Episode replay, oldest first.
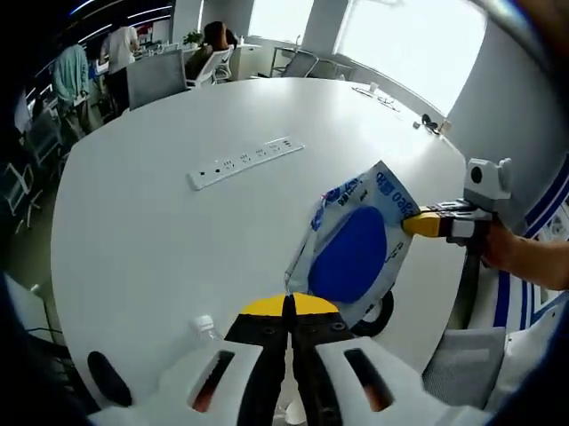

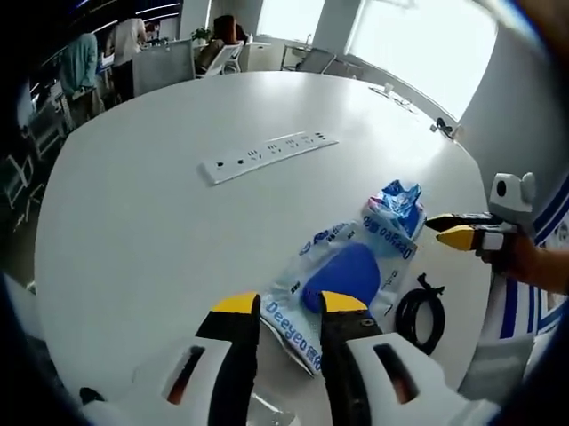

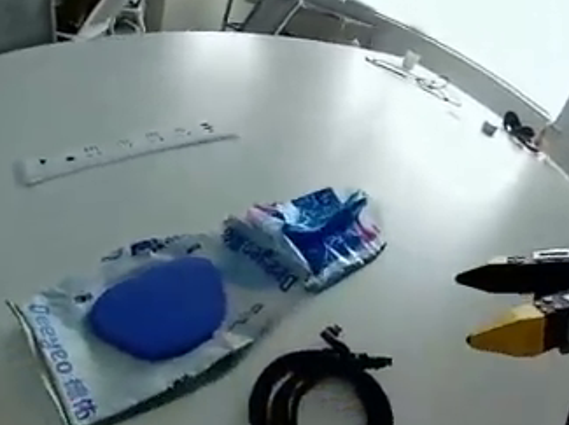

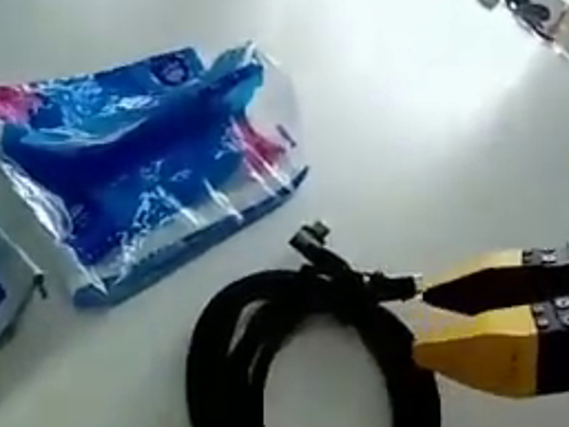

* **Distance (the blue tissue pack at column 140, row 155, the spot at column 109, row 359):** 8.0 cm
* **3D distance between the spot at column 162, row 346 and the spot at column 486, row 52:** 64.1 cm
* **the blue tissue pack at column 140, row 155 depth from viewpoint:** 17.6 cm
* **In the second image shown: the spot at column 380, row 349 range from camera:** 5.1 cm
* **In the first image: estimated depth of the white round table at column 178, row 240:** 26.6 cm
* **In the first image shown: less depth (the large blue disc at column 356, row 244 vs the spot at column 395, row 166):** the large blue disc at column 356, row 244
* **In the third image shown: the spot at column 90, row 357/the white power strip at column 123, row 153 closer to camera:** the spot at column 90, row 357
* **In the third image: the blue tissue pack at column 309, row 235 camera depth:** 34.5 cm
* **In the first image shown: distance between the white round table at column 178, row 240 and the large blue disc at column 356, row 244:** 26.4 cm
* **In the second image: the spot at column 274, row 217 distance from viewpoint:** 24.4 cm
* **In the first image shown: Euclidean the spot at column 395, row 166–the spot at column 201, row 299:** 63.1 cm
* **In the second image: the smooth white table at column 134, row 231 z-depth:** 18.5 cm
